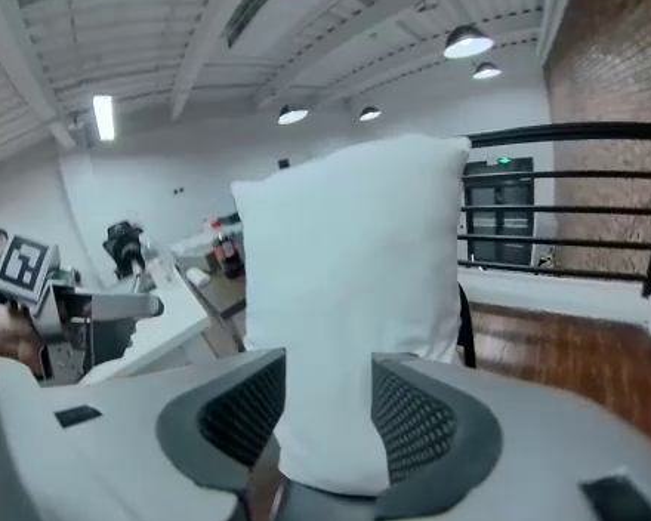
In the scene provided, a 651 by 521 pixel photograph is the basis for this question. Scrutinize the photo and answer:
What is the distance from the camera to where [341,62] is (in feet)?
11.689

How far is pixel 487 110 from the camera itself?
3703 mm

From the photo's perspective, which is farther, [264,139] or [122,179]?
[264,139]

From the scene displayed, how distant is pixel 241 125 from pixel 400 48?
376.7cm

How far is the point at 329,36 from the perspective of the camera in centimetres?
243.2

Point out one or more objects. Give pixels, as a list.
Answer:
- cushion (351, 267)

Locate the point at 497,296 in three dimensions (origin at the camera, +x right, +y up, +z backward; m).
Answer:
(1.057, -0.243, -1.174)

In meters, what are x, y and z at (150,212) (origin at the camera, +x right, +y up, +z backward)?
(-3.257, 0.830, -3.458)

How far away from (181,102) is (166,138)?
91.6 centimetres

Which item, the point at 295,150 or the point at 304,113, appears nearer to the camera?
the point at 304,113

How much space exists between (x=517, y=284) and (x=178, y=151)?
5.235 m

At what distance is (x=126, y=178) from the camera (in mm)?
3043

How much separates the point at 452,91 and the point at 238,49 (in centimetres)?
476.8

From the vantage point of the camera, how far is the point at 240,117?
13.810ft

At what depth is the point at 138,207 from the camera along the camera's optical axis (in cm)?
329.8

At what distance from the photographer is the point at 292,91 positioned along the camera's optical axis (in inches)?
179.10

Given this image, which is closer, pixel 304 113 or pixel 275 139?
pixel 304 113

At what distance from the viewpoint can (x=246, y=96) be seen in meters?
4.156
